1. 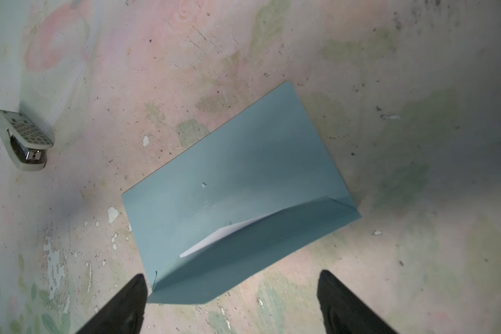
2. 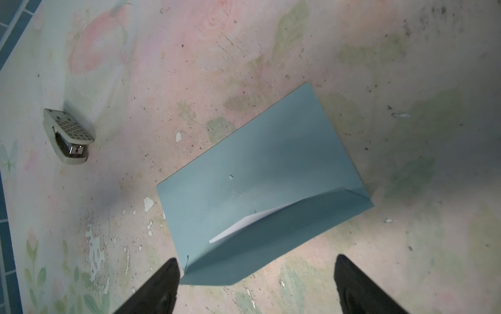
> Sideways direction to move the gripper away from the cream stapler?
right
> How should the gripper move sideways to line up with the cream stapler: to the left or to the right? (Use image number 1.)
left
